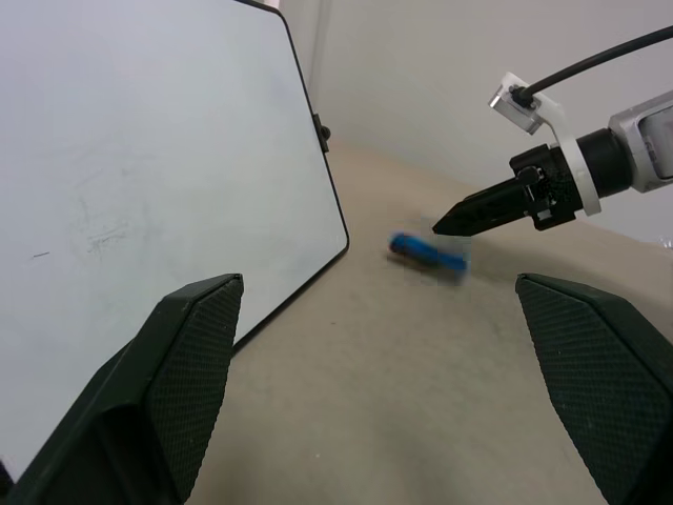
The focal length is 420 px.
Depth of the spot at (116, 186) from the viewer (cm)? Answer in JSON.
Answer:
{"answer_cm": 15.6}
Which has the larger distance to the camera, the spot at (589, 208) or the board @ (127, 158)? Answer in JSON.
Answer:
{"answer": "spot at (589, 208)"}
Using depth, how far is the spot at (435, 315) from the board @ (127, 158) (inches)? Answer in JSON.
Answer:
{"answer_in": 8.5}
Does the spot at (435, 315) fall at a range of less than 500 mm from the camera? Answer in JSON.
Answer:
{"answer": true}
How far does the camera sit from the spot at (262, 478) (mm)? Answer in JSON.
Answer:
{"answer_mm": 165}
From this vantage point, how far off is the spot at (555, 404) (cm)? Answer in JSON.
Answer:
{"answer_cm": 8.7}
